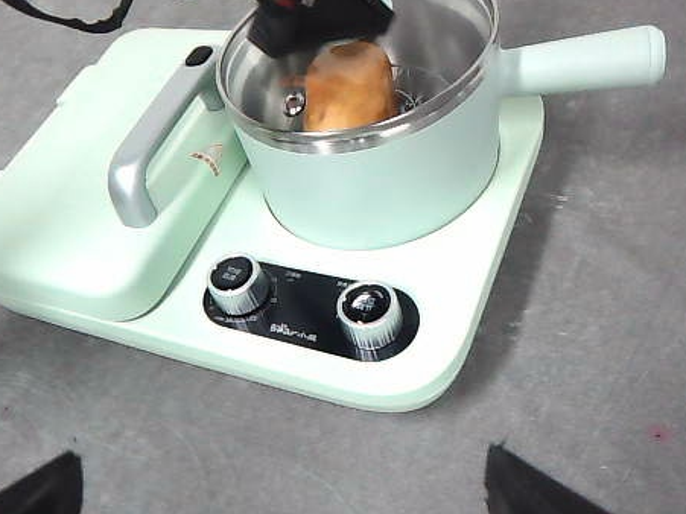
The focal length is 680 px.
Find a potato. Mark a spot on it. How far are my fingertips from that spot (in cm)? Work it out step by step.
Where the fingertips would meet: at (288, 472), depth: about 12.3 cm
Potato: at (347, 84), depth: about 37.6 cm
Ahead = object depth - fingertip depth = 37.6 - 12.3 = 25.3 cm
Right of the fingertips: about 3.4 cm
Down from the fingertips: about -15.2 cm
Total distance = sqrt(ahead^2 + right^2 + down^2) = sqrt(25.3^2 + 3.4^2 + (-15.2)^2) = 29.7 cm
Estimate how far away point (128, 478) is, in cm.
42.8
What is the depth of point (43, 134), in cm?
52.5
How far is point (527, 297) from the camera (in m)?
0.426
